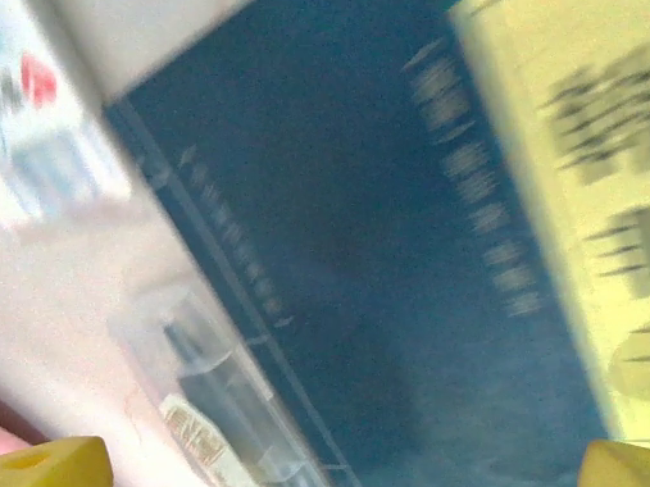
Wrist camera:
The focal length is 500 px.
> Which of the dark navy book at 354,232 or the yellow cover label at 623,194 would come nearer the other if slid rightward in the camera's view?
The dark navy book.
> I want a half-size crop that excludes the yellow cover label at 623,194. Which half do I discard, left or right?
Right.
